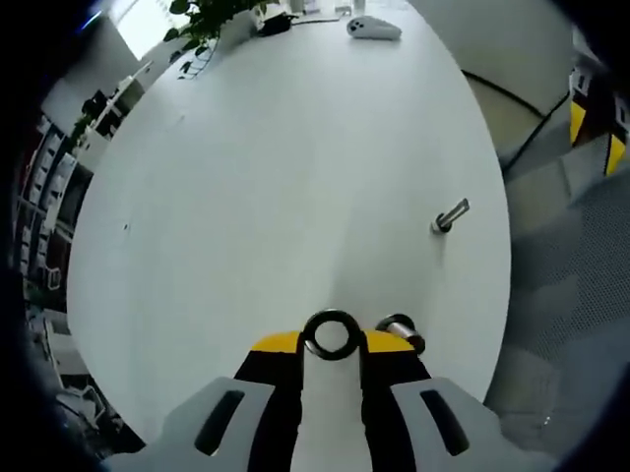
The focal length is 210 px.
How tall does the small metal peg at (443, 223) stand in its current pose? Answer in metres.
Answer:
Its top is 0.065 m up.
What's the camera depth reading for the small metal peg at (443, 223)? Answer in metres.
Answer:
Maybe 0.179 m.
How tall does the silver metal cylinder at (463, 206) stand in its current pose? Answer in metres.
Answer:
I'd say 0.065 m.
